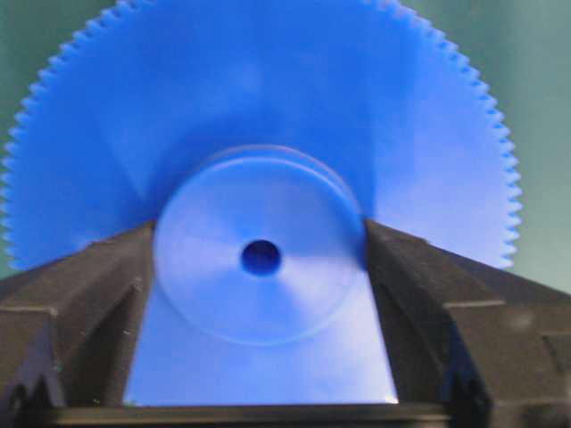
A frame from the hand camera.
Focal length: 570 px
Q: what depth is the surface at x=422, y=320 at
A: 11.4 centimeters
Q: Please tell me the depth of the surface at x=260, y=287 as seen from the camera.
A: 17.2 centimeters
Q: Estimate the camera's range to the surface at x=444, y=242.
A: 19.7 centimeters
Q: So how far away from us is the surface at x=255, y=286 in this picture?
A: 17.2 centimeters
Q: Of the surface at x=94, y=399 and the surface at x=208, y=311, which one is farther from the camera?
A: The surface at x=208, y=311
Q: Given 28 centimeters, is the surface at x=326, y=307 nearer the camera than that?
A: Yes
